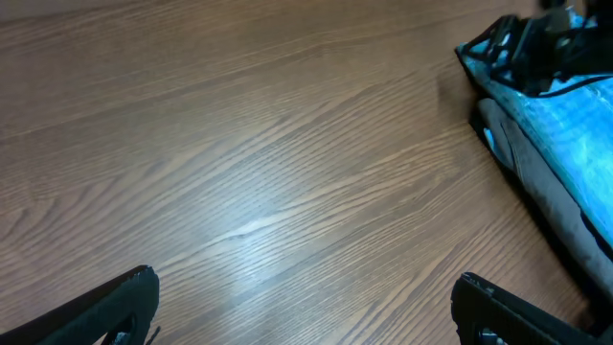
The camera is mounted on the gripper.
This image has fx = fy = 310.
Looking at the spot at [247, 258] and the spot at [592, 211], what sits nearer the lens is the spot at [247, 258].
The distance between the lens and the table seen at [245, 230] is 15 inches.
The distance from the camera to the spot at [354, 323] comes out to 15 inches.
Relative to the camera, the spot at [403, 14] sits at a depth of 24 inches.
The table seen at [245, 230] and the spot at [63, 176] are 9 inches apart.
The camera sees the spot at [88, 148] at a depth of 15 inches.
